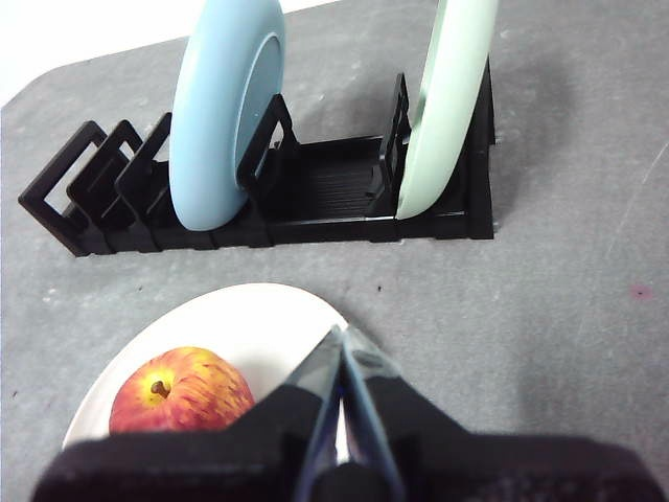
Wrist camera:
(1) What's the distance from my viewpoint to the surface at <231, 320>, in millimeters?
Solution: It's about 340 mm away.
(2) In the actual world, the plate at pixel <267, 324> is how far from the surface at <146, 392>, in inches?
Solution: Roughly 3.8 in in a straight line.
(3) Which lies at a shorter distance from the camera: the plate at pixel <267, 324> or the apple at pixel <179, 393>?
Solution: the apple
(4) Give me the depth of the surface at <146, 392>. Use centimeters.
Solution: Depth: 25.4 cm.
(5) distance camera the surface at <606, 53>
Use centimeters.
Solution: Estimated at 42.9 cm.
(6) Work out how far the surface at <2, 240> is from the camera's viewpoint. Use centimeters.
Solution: It's roughly 53.5 cm from the lens.
